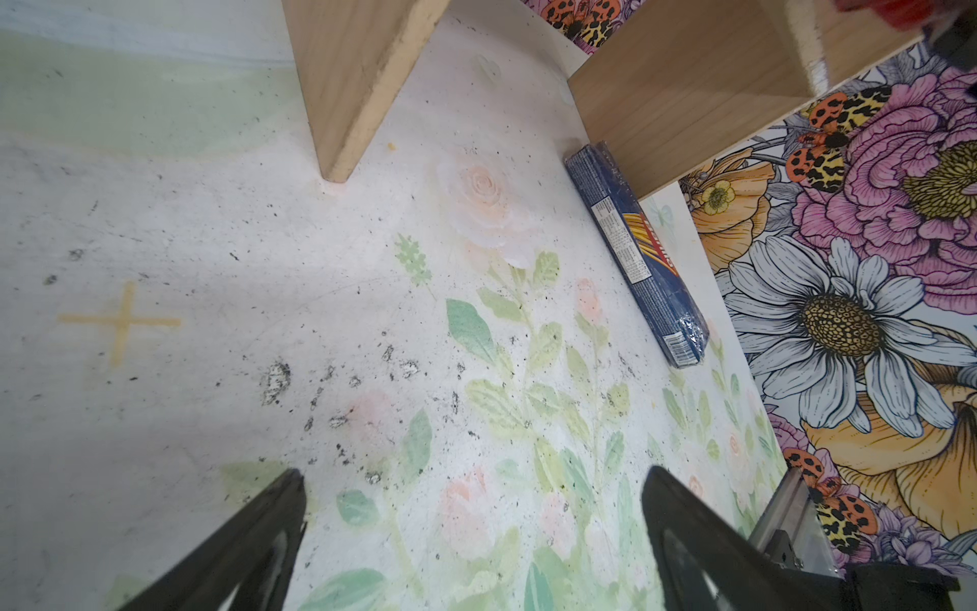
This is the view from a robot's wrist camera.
(1) Identify whether the dark blue Barilla pack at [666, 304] is left or right of the gripper in the image.
Solution: Right.
(2) Advance the TCP 400 mm along its approach direction: would it remain short of the dark blue Barilla pack? Answer yes or no.
Solution: No.
